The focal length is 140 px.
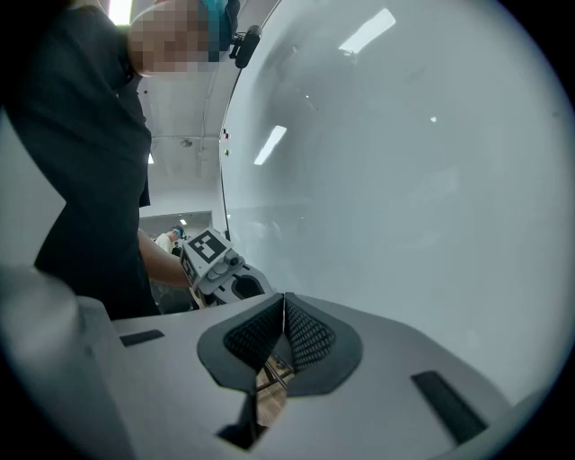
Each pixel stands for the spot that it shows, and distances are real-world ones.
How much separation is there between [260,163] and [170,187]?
13.130 ft

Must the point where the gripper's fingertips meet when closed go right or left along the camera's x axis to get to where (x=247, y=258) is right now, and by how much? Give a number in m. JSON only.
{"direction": "left", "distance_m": 0.126}

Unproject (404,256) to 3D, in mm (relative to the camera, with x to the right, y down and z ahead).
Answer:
(88, 21, 82)

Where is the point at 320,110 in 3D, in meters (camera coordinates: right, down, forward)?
(0.037, -0.135, 0.123)

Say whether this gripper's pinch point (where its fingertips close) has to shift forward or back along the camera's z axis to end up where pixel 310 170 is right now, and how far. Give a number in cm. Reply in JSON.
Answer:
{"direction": "forward", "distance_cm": 4.8}

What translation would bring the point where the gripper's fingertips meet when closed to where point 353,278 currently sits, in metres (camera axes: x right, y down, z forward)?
(0.073, -0.003, 0.016)

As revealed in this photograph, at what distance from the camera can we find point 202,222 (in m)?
4.410

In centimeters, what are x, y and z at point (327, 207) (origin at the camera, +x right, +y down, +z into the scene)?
(4.3, -2.3, 14.2)

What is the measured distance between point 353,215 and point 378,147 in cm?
6.1

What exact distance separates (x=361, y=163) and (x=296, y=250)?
0.142 metres

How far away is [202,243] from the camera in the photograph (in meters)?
0.212

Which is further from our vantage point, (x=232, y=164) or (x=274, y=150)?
(x=232, y=164)

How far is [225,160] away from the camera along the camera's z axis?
22.03 inches

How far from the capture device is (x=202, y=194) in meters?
3.253

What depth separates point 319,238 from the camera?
157 mm

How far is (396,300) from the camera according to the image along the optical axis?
8.7 centimetres

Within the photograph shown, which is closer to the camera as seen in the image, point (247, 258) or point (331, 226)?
point (331, 226)

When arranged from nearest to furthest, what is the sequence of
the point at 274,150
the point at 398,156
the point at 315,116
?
the point at 398,156 → the point at 315,116 → the point at 274,150

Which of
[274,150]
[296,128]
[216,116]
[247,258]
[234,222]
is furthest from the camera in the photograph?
[216,116]

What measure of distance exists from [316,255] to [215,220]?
3.778 m

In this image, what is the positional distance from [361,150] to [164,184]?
4277mm

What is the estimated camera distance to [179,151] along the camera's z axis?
208.6 cm

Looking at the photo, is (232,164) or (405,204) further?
(232,164)

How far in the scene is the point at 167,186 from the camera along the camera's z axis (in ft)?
9.005

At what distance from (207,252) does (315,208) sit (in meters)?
0.186

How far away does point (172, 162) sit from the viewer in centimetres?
233.5

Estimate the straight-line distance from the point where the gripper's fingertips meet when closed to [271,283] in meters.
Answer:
0.206
